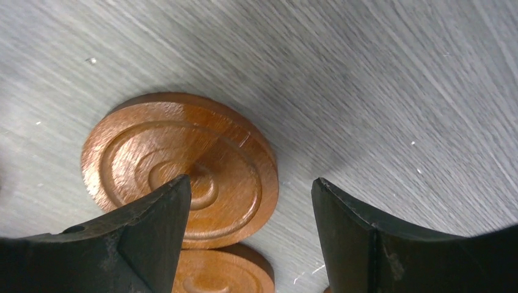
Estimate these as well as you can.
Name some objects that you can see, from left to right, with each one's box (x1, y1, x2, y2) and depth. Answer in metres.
- brown wooden disc: [81, 93, 279, 248]; 0.137 m
- brown wooden disc: [172, 244, 275, 293]; 0.197 m

